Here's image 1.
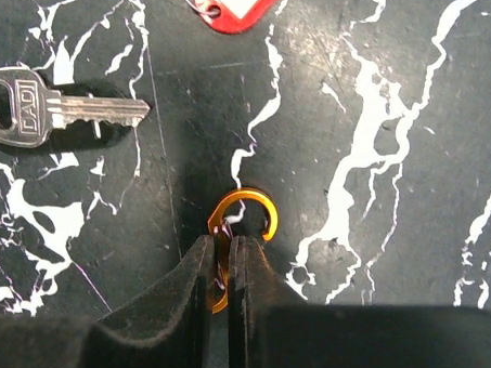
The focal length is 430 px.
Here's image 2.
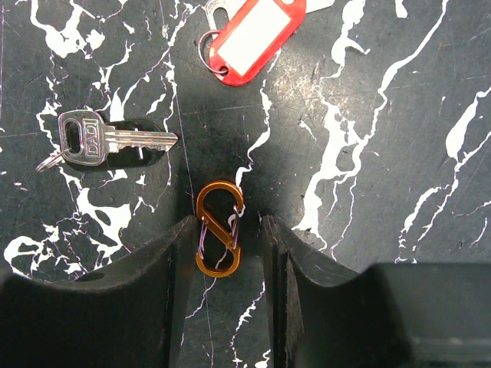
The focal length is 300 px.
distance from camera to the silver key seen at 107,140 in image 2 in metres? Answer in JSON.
{"result_m": 0.135}
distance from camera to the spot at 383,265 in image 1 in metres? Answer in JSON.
{"result_m": 0.156}
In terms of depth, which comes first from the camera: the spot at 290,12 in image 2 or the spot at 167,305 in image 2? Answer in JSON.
{"result": "spot at 167,305 in image 2"}
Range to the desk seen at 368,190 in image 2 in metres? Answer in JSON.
{"result_m": 0.149}
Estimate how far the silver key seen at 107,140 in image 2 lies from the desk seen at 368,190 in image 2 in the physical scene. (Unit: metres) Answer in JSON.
{"result_m": 0.126}
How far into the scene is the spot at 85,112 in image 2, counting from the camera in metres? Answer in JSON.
{"result_m": 0.133}
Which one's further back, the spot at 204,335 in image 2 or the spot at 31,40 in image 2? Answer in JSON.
{"result": "spot at 204,335 in image 2"}
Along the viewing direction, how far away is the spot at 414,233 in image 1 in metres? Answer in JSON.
{"result_m": 0.153}
